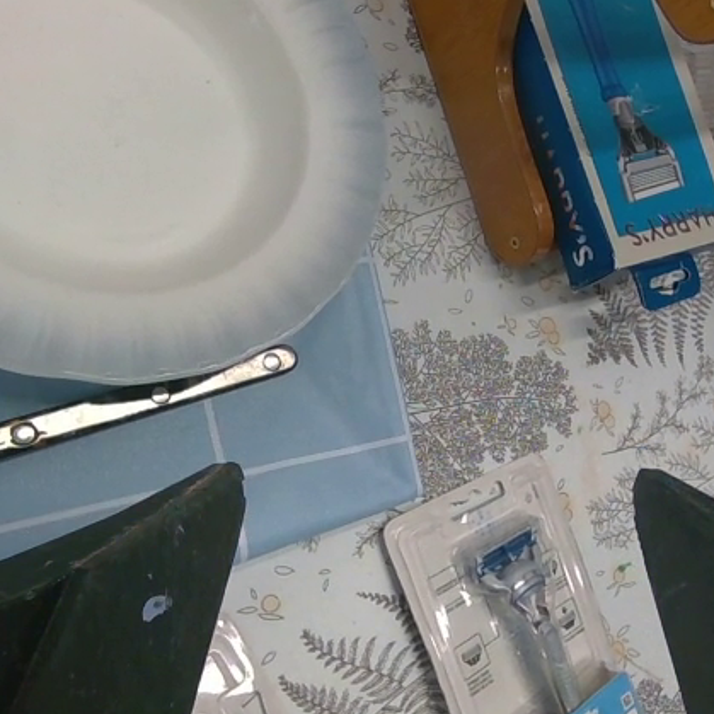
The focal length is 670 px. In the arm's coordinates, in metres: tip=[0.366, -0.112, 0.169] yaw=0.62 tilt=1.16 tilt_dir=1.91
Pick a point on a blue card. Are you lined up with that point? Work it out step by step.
Blue card: pixel (627, 140)
Spot straight below the gripper: (254, 504)
Error right in the image ≈ 0.162 m
Error up in the image ≈ 0.185 m
Image right, in the arm's axes = (cos(yaw), sin(yaw)) = (cos(0.62), sin(0.62)) = (0.814, 0.581)
Image up, in the arm's axes = (-sin(yaw), cos(yaw)) = (-0.581, 0.814)
Move = error right * image right + error up * image up = 0.162 * (0.814, 0.581) + 0.185 * (-0.581, 0.814) = (0.024, 0.245) m
New position = tip + move = (0.366, -0.112) + (0.024, 0.245) = (0.390, 0.133) m
Distance to move = sqrt(0.024^2 + 0.245^2) = 0.246 m
Lined up (within 0.02 m)? 0.246 >= 0.02, so no
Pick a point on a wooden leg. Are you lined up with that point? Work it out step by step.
Wooden leg: pixel (483, 106)
Spot straight below the gripper: (254, 504)
Error right in the image ≈ 0.092 m
Error up in the image ≈ 0.194 m
Image right, in the arm's axes = (cos(yaw), sin(yaw)) = (cos(0.62), sin(0.62)) = (0.814, 0.581)
Image up, in the arm's axes = (-sin(yaw), cos(yaw)) = (-0.581, 0.814)
Move = error right * image right + error up * image up = 0.092 * (0.814, 0.581) + 0.194 * (-0.581, 0.814) = (-0.038, 0.211) m
New position = tip + move = (0.366, -0.112) + (-0.038, 0.211) = (0.328, 0.099) m
Distance to move = sqrt((-0.038)^2 + 0.211^2) = 0.214 m
Lined up (within 0.02 m)? 0.214 >= 0.02, so no
